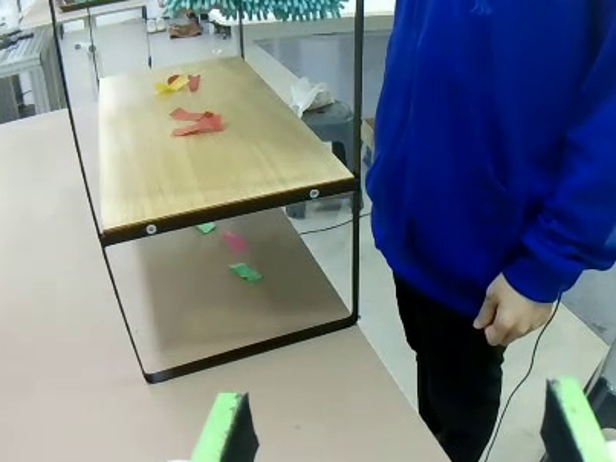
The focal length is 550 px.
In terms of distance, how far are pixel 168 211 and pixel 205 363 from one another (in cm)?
15.7

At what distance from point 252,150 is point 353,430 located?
0.255 m

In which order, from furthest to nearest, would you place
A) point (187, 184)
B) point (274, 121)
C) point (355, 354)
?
point (274, 121) → point (355, 354) → point (187, 184)

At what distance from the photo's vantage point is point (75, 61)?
3514mm

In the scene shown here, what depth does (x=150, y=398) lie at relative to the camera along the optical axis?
0.459m

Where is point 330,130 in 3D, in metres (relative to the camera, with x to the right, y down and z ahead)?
(0.090, -0.410, 2.230)

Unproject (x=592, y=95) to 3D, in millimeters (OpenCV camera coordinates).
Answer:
(281, -138, 487)

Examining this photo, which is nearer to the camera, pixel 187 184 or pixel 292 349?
pixel 187 184

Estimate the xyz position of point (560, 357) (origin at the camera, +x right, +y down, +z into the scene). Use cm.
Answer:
(77.6, 39.4, 154.9)

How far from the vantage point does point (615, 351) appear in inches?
41.46

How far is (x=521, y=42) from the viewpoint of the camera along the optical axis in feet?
1.613

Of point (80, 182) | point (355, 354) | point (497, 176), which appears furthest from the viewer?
point (80, 182)

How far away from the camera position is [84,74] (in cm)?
346.2

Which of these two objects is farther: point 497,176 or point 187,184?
point 497,176

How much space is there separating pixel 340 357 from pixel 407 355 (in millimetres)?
1167

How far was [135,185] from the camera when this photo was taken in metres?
0.441

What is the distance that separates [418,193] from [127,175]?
1.200 ft

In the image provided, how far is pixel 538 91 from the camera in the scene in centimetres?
51.2

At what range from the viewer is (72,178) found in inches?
31.89

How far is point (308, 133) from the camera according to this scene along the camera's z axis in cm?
51.4

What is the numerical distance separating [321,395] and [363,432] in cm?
5.2

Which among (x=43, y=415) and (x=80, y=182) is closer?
(x=43, y=415)

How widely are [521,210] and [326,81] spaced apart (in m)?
2.032
